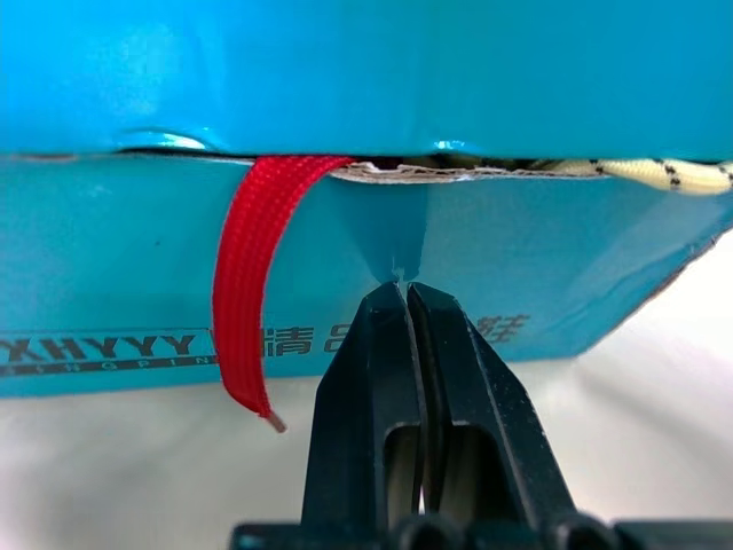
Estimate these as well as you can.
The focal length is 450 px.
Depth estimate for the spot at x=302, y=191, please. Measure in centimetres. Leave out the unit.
7.3
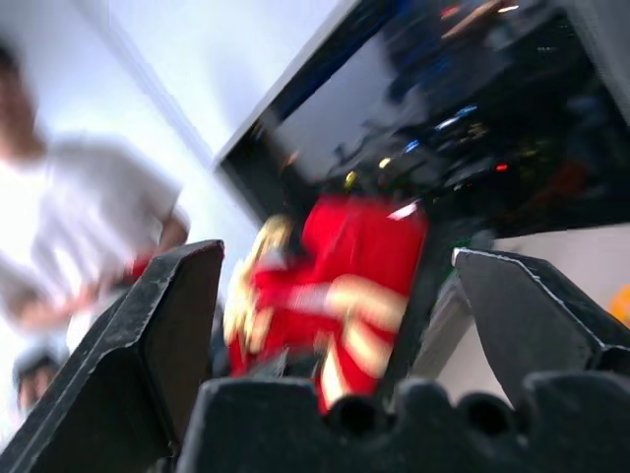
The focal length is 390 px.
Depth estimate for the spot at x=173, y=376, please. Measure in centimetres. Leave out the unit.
6.9
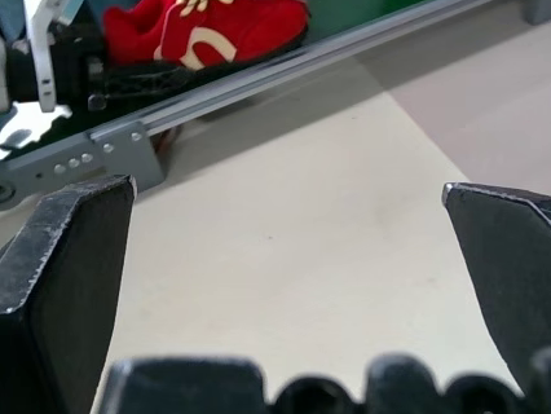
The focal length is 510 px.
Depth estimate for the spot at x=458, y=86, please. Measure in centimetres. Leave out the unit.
44.9
